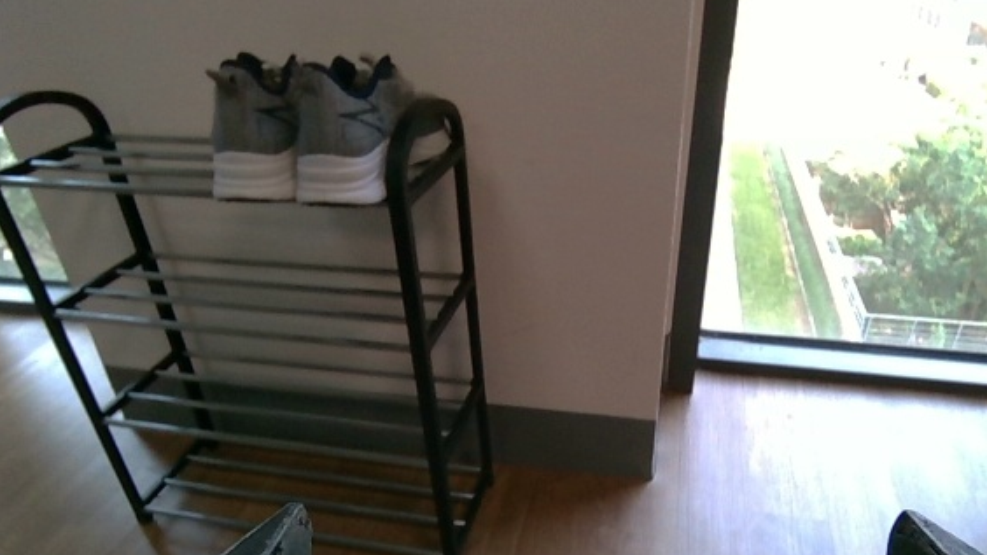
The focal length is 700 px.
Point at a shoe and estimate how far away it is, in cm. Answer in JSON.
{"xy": [256, 114], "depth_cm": 64.6}
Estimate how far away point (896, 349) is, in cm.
126.6
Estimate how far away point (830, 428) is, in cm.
119.7
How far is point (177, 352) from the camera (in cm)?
104.9
